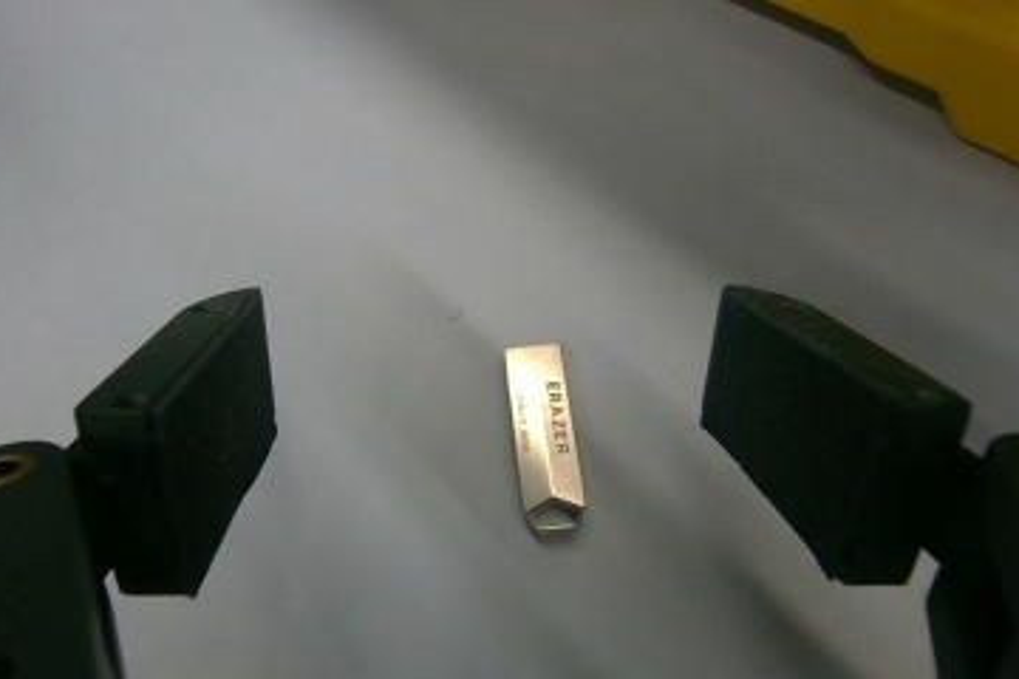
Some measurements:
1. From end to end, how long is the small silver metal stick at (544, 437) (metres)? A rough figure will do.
0.04 metres.
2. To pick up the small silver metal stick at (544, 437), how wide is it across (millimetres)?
11 millimetres.
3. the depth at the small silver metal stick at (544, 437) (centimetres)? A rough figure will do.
12 centimetres.
